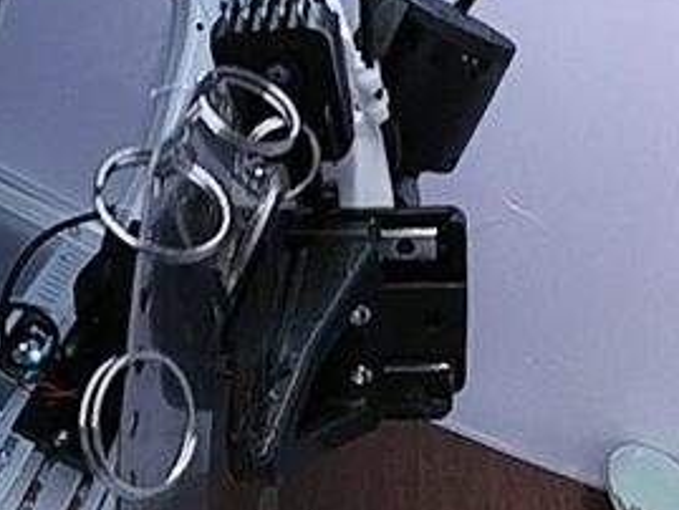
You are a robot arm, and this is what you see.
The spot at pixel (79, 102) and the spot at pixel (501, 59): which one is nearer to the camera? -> The spot at pixel (501, 59).
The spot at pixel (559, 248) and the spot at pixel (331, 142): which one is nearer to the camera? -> The spot at pixel (331, 142).
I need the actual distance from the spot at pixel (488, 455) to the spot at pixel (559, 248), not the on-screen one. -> Approximately 21.4 centimeters.
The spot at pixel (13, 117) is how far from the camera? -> Approximately 78.3 centimeters.
